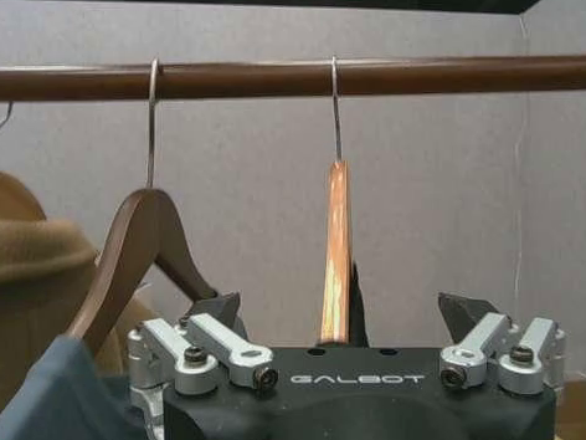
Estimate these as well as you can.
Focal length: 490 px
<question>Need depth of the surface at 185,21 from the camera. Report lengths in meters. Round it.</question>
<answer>1.56</answer>
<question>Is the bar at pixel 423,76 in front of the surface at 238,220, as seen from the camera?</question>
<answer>Yep</answer>
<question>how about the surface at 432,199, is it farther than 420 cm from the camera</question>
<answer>Nope</answer>
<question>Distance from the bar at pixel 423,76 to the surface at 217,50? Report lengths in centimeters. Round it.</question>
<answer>140</answer>
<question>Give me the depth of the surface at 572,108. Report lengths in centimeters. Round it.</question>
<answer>110</answer>
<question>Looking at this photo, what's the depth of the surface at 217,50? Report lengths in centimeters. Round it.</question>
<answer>161</answer>
